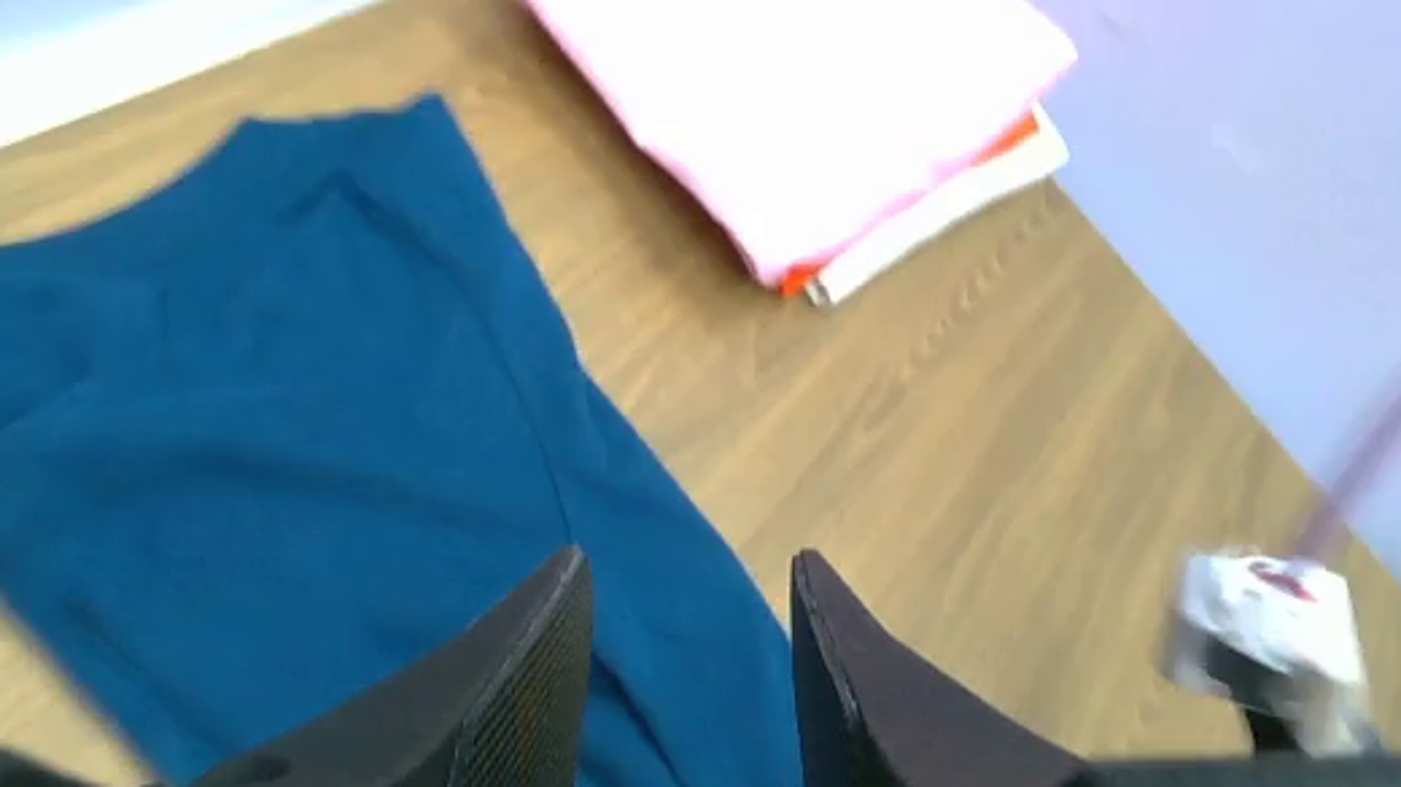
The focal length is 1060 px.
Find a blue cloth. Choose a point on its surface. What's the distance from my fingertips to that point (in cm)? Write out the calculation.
Where the fingertips would meet: pixel (683, 572), depth ≈ 14.9 cm
Blue cloth: pixel (251, 432), depth ≈ 35.3 cm
Forward = object depth - fingertip depth = 35.3 - 14.9 = 20.4 cm
Right of the fingertips ≈ -15.4 cm
Down from the fingertips ≈ -2.1 cm
Distance = sqrt(forward^2 + right^2 + down^2) = sqrt(20.4^2 + (-15.4)^2 + (-2.1)^2) = 25.6 cm
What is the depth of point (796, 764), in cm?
41.4
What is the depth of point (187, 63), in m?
0.411
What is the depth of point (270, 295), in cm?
38.1
